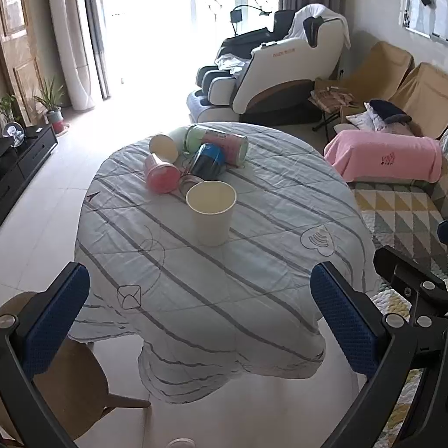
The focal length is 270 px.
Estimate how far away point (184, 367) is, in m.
0.361
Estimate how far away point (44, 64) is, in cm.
216.3
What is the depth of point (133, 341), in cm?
91.5
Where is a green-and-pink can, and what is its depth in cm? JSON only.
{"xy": [219, 142], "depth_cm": 55.7}
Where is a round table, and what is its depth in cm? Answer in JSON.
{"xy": [248, 283], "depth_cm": 36.4}
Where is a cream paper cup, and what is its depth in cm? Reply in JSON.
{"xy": [212, 218], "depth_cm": 36.9}
